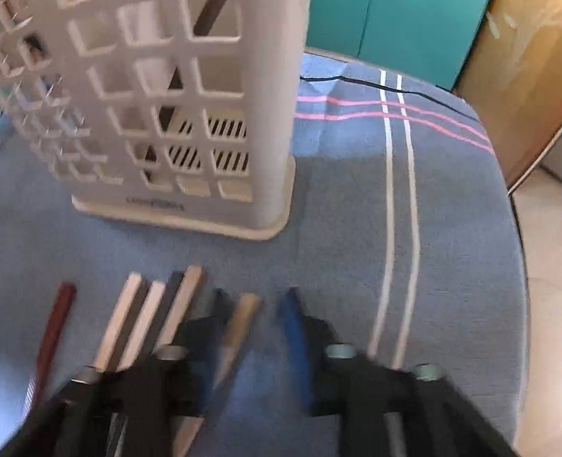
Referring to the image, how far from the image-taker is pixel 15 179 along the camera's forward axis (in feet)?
0.47

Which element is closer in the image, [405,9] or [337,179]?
[337,179]

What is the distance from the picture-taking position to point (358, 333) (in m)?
0.12

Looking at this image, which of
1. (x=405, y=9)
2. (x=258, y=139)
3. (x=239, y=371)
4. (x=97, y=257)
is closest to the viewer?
(x=258, y=139)

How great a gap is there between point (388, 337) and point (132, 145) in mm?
134

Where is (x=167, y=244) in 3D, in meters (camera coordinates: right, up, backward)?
(-0.057, -0.008, -0.139)

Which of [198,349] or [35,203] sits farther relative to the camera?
[35,203]

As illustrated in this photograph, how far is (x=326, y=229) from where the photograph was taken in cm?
14.4

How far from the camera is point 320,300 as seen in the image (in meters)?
0.13

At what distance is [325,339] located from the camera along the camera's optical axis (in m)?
0.09

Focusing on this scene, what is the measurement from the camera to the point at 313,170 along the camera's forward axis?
16.2 centimetres

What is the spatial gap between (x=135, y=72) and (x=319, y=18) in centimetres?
113.7

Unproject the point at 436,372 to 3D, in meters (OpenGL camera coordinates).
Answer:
(0.048, -0.043, -0.070)

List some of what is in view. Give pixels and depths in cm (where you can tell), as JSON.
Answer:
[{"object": "light chopstick", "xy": [238, 328], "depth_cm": 11.9}, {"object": "basket", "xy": [148, 74], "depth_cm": 7.0}, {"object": "wooden partition", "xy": [544, 36]}]

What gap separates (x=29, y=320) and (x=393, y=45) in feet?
4.10

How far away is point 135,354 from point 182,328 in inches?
1.59

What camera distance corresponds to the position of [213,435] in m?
0.10

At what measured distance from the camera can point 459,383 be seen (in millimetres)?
103
